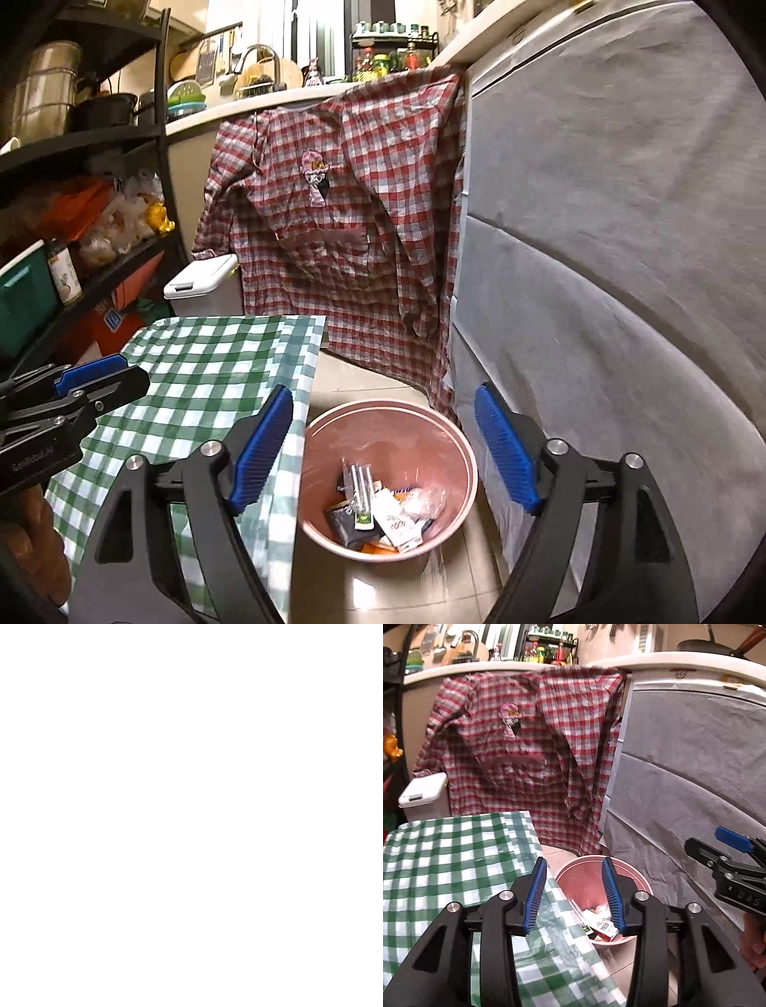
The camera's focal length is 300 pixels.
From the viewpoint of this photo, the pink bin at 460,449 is 37.1 cm away.
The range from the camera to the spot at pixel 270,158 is 70.1 cm.
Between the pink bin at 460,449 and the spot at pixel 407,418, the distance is 10.1 cm.
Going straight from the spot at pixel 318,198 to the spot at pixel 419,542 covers 76.9 cm.
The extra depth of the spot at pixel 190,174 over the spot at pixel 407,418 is 27.6 cm.
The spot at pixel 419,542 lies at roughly 35.2 cm from the camera.
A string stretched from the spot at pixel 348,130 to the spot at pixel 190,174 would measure 57.2 cm.
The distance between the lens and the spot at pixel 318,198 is 70.4 cm.
